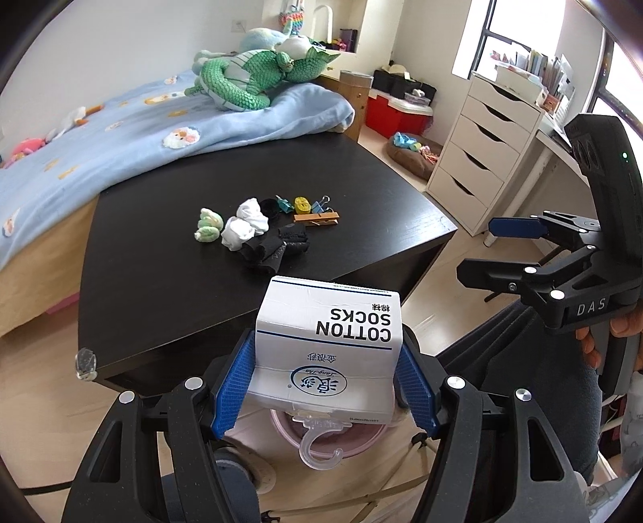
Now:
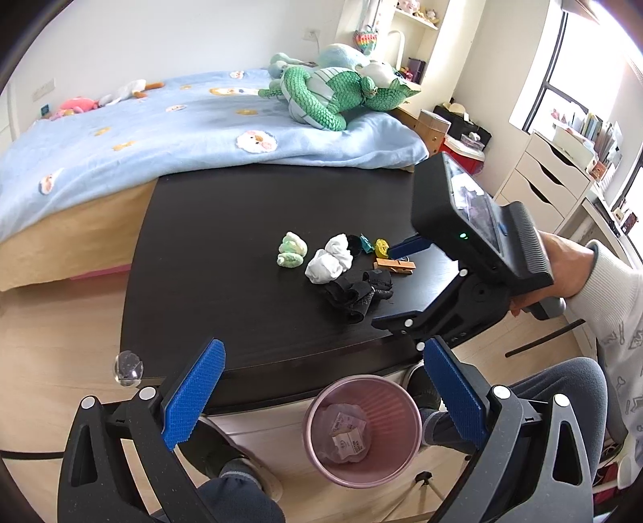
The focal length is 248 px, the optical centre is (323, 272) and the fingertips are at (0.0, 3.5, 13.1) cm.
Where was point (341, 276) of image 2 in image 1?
[255, 237]
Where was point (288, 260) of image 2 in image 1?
[207, 234]
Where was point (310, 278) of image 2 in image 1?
[227, 246]
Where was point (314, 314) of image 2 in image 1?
[239, 280]
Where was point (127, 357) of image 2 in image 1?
[83, 353]
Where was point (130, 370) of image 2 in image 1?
[86, 364]
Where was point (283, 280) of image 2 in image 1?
[207, 255]
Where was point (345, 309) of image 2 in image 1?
[258, 266]
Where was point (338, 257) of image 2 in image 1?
[249, 220]
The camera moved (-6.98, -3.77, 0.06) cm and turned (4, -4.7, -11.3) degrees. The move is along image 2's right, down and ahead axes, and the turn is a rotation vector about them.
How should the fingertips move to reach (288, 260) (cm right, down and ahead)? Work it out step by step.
Match in image 1: (207, 234)
Lens distortion: too large to triangulate
Depth by eye ≈ 28.9 cm
Right of the camera = (x − centre x) × depth ÷ focal length = (288 − 323) × 28.9 ÷ 248 = -4.1 cm
Down from the camera = (y − centre y) × depth ÷ focal length = (260 − 272) × 28.9 ÷ 248 = -1.4 cm
From the fingertips = (right, down, depth) − fingertips = (-4.1, -1.4, 28.9) − (0.0, 3.5, 13.1) = (-4.1, -4.9, 15.8) cm
Would closing now pinch that exact spot? no
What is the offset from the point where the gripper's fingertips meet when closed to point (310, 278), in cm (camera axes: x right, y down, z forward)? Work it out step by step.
Match in image 1: (227, 246)
Lens distortion: too large to triangulate
Depth by eye ≈ 28.9 cm
Right of the camera = (x − centre x) × depth ÷ focal length = (310 − 323) × 28.9 ÷ 248 = -1.5 cm
Down from the camera = (y − centre y) × depth ÷ focal length = (278 − 272) × 28.9 ÷ 248 = 0.7 cm
From the fingertips = (right, down, depth) − fingertips = (-1.5, 0.7, 28.9) − (0.0, 3.5, 13.1) = (-1.5, -2.8, 15.8) cm
Would closing now pinch that exact spot? no
